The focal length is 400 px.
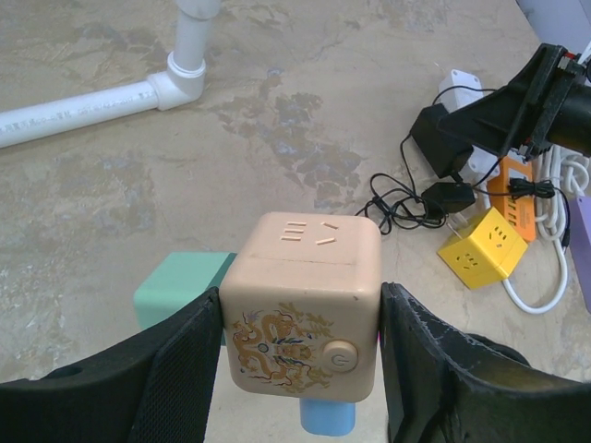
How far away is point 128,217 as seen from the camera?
0.352m

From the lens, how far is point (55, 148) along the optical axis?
35.5 cm

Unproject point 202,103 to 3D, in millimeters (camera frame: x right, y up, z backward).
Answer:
(-94, 121, -417)

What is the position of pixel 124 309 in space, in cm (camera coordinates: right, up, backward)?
(-13.5, -7.0, -32.5)

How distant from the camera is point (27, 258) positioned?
0.318m

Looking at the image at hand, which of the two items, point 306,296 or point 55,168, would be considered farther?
point 55,168

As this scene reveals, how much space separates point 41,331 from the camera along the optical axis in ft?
0.994

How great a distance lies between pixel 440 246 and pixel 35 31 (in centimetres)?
46.1

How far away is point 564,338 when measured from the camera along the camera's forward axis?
1.485 feet

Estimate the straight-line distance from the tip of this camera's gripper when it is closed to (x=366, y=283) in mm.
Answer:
26

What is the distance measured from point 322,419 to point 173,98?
31.7cm

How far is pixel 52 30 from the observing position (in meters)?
0.395

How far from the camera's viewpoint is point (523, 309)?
0.446 meters

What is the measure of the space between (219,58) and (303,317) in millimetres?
386

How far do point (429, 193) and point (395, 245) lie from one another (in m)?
0.074

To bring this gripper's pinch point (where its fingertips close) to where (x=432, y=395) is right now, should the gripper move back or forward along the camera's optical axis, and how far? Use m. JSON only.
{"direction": "back", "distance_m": 0.061}

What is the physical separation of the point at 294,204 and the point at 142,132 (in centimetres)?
15.8

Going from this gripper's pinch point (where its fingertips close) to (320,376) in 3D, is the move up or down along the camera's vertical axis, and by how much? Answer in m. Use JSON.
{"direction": "down", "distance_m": 0.031}

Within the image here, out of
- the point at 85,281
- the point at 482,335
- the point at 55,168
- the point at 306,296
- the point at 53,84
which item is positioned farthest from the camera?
the point at 482,335

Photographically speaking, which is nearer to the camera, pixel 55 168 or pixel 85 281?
pixel 85 281

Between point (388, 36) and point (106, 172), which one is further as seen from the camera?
point (388, 36)

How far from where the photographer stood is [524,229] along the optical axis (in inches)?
17.84

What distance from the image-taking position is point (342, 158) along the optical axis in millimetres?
447

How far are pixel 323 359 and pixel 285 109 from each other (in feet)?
1.162

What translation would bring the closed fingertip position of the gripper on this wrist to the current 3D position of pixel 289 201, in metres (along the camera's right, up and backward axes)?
(-0.010, 0.046, -0.258)

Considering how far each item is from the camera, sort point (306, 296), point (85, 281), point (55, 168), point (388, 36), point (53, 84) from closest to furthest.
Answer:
point (306, 296) → point (85, 281) → point (55, 168) → point (53, 84) → point (388, 36)

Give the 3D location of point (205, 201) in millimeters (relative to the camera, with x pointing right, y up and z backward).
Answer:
(-83, 18, -379)
